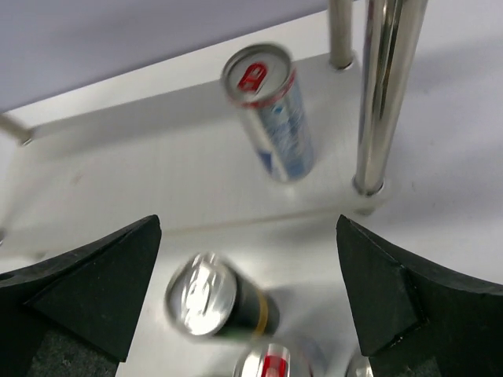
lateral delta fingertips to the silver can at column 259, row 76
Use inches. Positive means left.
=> -0.2
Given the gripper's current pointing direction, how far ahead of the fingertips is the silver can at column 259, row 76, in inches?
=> 4.4
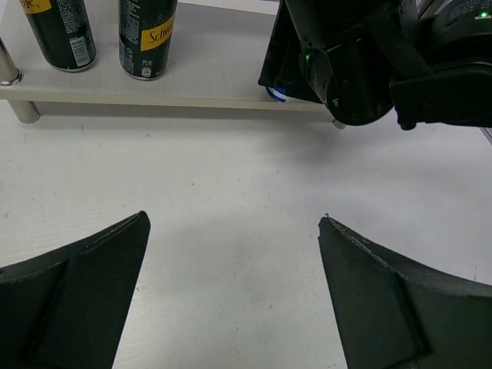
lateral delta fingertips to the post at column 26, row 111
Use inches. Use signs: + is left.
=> 10.5
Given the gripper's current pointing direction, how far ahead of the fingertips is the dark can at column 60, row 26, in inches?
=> 9.3
